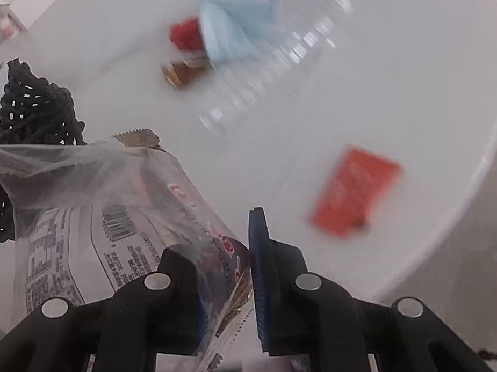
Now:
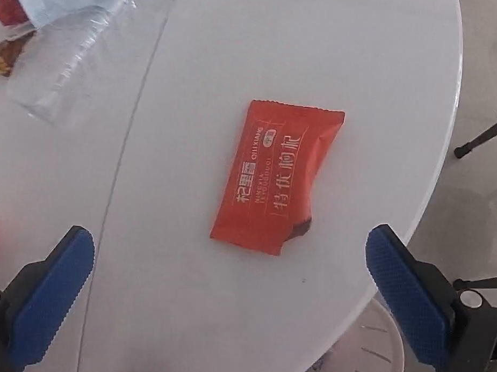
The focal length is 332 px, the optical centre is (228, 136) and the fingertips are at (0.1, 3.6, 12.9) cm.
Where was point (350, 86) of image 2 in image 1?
[412, 146]
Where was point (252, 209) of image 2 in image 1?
[337, 211]
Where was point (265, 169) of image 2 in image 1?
[349, 189]
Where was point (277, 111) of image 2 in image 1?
[363, 155]
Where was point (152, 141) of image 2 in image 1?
[283, 157]
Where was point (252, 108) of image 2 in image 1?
[348, 149]
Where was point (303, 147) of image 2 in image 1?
[374, 181]
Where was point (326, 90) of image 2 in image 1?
[396, 147]
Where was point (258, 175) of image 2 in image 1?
[344, 192]
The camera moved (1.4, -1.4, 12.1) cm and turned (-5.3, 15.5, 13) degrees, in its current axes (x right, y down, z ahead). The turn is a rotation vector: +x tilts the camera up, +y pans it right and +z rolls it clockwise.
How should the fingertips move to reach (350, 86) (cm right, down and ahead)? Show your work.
Match in image 1: (412, 146)
Lens distortion: too large to triangulate
Depth by eye ≈ 19.5 cm
Right of the camera ≈ 7.6 cm
Down from the camera ≈ -3.1 cm
From the fingertips = (right, down, depth) - fingertips = (7.6, -3.1, 19.5) - (0.1, 3.6, 12.9) = (7.5, -6.7, 6.6) cm
Would closing now pinch that exact spot? no
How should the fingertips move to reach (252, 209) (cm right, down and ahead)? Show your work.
Match in image 1: (337, 211)
Lens distortion: too large to triangulate
Depth by eye ≈ 16.3 cm
Right of the camera = (x - centre x) * depth / focal length = (252 - 228) * 16.3 / 332 = 1.2 cm
Down from the camera = (y - centre y) * depth / focal length = (209 - 136) * 16.3 / 332 = 3.6 cm
From the fingertips = (right, down, depth) - fingertips = (1.2, 3.6, 16.3) - (0.1, 3.6, 12.9) = (1.1, 0.0, 3.4) cm
Would closing now pinch that exact spot? no
